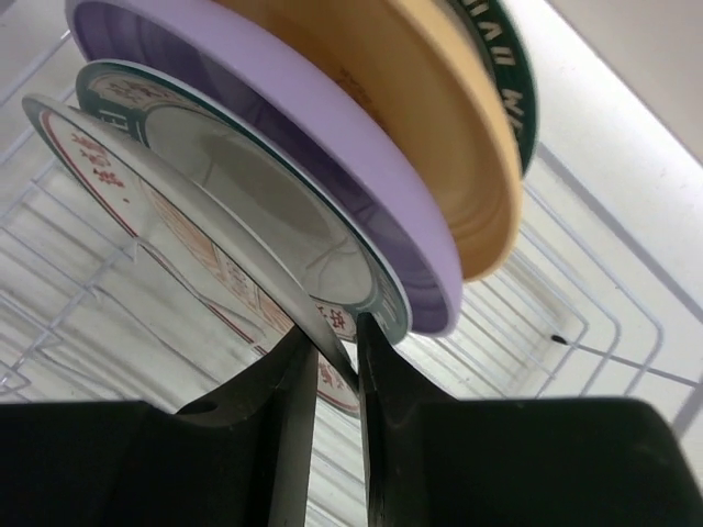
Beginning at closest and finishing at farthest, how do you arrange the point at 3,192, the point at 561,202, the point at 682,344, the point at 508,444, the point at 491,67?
the point at 508,444 → the point at 491,67 → the point at 3,192 → the point at 561,202 → the point at 682,344

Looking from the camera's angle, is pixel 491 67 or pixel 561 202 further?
pixel 561 202

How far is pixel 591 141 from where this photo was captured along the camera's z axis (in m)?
0.367

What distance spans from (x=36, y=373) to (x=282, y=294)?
0.808 feet

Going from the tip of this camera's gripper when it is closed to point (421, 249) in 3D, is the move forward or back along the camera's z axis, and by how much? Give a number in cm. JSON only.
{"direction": "back", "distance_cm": 2.3}

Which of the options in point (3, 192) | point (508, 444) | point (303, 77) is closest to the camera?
point (508, 444)

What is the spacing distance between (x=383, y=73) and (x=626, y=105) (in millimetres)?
314

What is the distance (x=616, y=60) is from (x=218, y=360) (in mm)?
403

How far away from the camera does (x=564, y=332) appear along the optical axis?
0.365 meters

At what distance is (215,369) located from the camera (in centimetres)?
29.9

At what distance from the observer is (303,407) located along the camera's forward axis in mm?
100

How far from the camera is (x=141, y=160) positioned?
0.358 feet

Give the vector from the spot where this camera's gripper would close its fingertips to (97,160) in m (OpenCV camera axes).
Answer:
(-0.095, -0.061, 0.019)

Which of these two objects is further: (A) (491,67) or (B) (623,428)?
(A) (491,67)

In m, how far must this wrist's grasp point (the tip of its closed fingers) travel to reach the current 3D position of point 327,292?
0.085

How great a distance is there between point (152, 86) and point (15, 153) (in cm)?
18.6

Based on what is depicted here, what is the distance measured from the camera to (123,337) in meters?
0.285

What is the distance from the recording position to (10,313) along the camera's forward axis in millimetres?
269

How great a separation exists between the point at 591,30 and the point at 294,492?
419 mm

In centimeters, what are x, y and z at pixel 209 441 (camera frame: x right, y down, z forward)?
(-1.5, 1.8, 4.4)

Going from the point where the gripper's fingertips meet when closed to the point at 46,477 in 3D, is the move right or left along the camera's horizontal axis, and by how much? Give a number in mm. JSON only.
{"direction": "left", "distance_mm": 17}

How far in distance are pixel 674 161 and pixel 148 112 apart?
43.4cm

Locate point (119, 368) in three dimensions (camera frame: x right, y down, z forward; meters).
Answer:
(-0.155, 0.067, 0.284)

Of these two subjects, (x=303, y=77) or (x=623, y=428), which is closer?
(x=623, y=428)

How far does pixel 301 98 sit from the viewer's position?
4.25 inches

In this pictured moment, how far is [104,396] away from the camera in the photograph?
0.929 ft

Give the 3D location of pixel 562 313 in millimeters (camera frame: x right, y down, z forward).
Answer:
(177, 39, 364)
